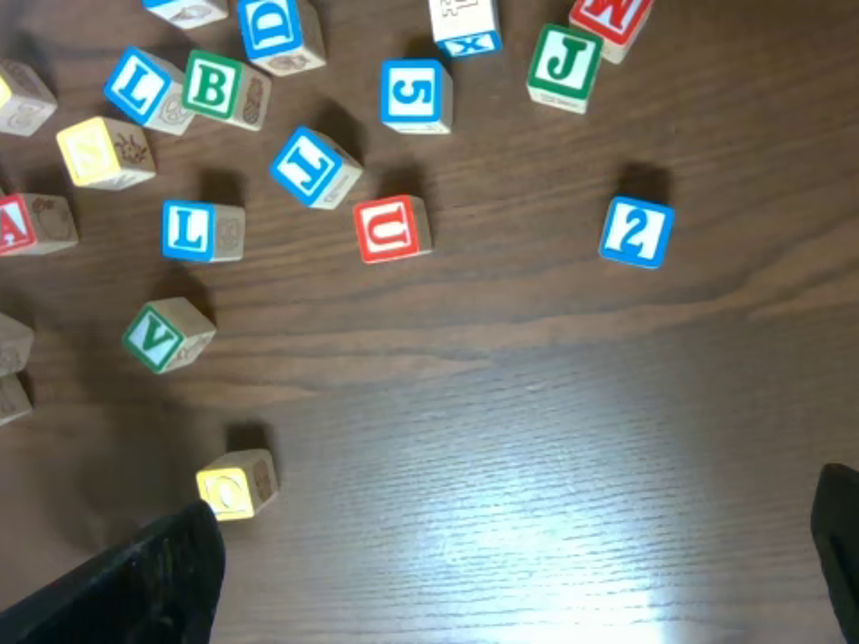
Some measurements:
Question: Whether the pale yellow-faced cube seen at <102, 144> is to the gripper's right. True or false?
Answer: False.

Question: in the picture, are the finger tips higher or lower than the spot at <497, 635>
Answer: The finger tips are higher in the picture.

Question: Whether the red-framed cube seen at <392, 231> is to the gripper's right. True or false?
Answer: False.

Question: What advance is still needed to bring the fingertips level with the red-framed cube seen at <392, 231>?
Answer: Roughly 8.4 inches.

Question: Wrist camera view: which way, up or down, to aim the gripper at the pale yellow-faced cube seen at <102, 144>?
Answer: Move up in the image.

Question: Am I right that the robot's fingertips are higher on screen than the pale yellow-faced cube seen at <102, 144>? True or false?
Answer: False.

